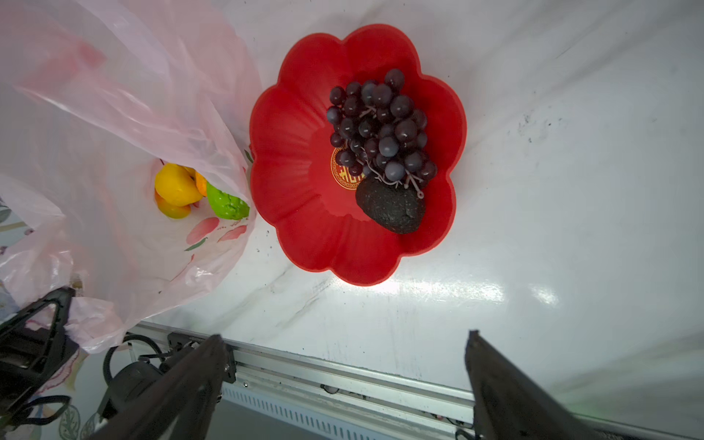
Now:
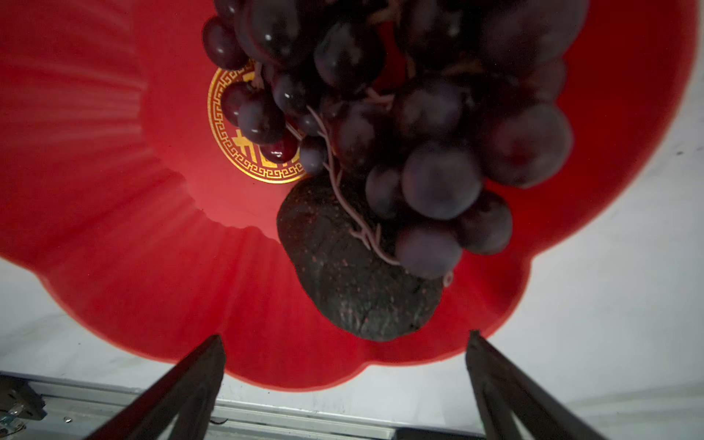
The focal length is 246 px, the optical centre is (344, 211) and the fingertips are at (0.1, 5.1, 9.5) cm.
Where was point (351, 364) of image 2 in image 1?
[394, 260]
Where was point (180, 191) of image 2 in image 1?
[319, 202]
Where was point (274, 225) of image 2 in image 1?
[355, 204]
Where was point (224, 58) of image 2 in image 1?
[336, 143]
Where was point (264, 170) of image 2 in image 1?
[351, 184]
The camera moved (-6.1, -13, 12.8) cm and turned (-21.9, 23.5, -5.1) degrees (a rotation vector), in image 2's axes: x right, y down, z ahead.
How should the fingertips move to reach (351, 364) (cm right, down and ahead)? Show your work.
Match in image 1: (394, 260)
Lens distortion: small
Corrected for the turn = (394, 260) rotated by (21.9, -23.5, 5.1) degrees = (290, 163)
Disparity in y = 163 − 364 = -201 px
Pixels from centre = 163 − 211 = -48 px
Depth = (focal length × move down − pixels from centre × move ahead) ÷ disparity = (246 × (-13) − (-48) × 12.8) ÷ (-201) = (-3198 − (-614.4)) ÷ (-201) = -2583.6 ÷ (-201) = 12.9 cm
Right of the camera ≈ 0.4 cm
Down from the camera ≈ 7.5 cm
Offset = (right, down, depth) − fingertips = (0.4, 7.5, 12.9) − (0.1, 5.1, 9.5) = (0.3, 2.4, 3.4) cm
Would the fingertips close on that exact spot? no
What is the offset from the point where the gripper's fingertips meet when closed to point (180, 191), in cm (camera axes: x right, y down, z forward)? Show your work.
Match in image 1: (319, 202)
Lens distortion: small
Corrected for the turn = (319, 202) rotated by (21.9, -23.5, 5.1) degrees = (202, 82)
Disparity in y = 82 − 191 = -109 px
Pixels from centre = 82 − 211 = -129 px
Depth = (focal length × move down − pixels from centre × move ahead) ÷ disparity = (246 × (-13) − (-129) × 12.8) ÷ (-109) = (-3198 − (-1651.2)) ÷ (-109) = -1546.8 ÷ (-109) = 14.2 cm
Right of the camera = (x − centre x) × depth ÷ focal length = (180 − 344) × 14.2 ÷ 246 = -9.5 cm
Down from the camera = (y − centre y) × depth ÷ focal length = (191 − 211) × 14.2 ÷ 246 = -1.2 cm
Offset = (right, down, depth) − fingertips = (-9.5, -1.2, 14.2) − (0.1, 5.1, 9.5) = (-9.6, -6.3, 4.7) cm
Would the fingertips close on that exact spot? no
